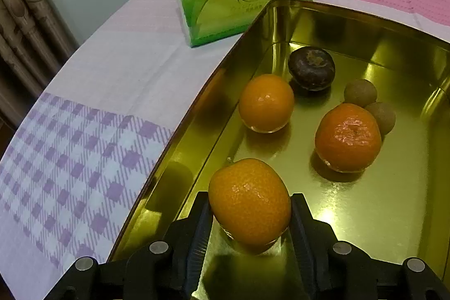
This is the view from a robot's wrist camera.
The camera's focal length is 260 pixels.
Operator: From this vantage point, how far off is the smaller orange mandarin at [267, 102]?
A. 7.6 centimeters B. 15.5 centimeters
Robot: B
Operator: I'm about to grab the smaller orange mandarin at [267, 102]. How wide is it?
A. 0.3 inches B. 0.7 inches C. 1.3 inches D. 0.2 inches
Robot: C
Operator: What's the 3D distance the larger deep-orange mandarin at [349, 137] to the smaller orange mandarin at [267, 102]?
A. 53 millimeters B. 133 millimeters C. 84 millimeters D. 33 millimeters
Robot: A
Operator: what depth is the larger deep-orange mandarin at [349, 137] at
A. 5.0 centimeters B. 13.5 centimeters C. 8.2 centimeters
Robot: B
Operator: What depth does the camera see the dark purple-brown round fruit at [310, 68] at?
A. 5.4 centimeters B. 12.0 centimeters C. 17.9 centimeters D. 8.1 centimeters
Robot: C
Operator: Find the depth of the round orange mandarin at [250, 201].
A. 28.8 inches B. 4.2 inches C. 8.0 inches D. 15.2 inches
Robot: B
